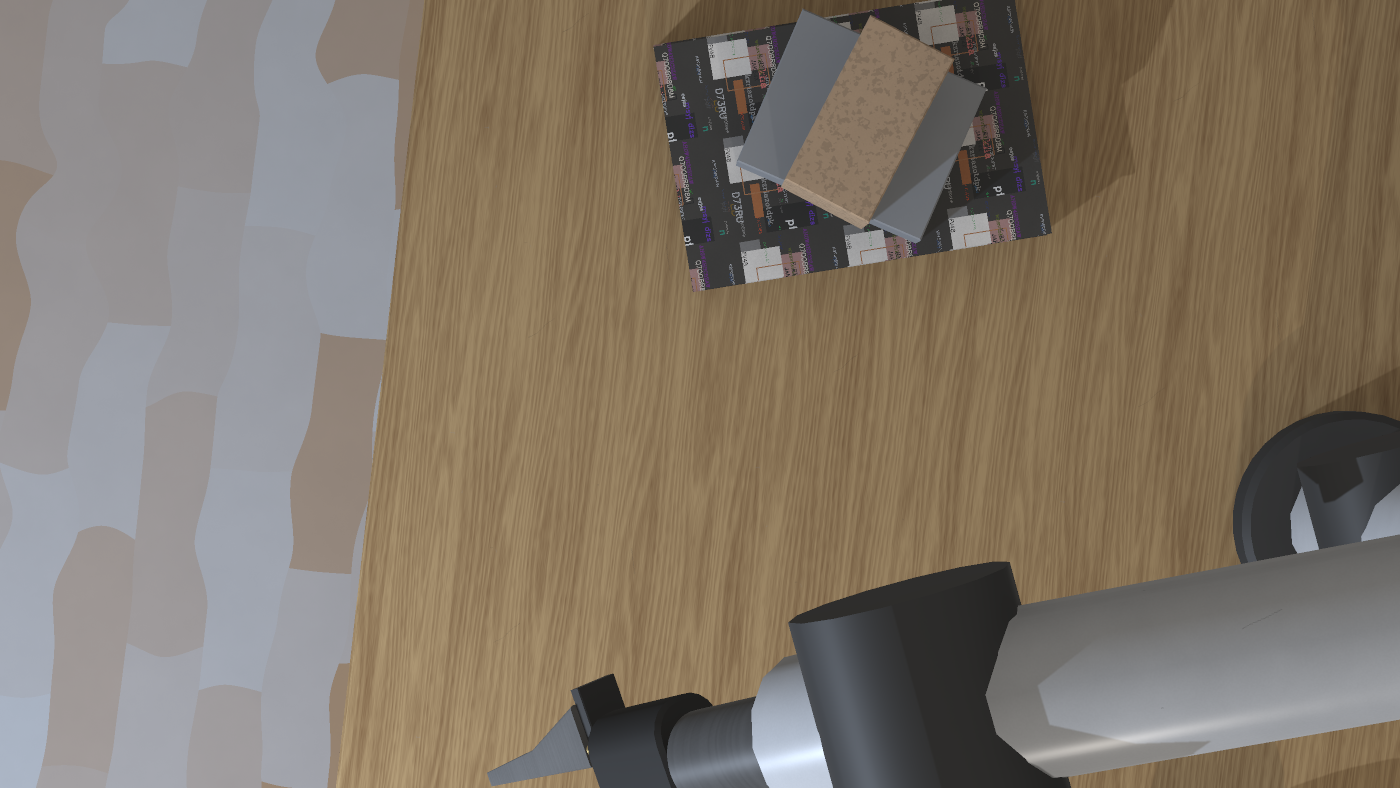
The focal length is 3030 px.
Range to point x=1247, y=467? 1.63 m
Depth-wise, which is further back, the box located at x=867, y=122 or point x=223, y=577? Point x=223, y=577
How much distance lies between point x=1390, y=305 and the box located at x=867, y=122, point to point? 0.33 m
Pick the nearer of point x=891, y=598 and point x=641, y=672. Point x=891, y=598
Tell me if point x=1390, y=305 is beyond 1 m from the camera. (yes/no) Yes
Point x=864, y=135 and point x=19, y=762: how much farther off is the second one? 0.84 m
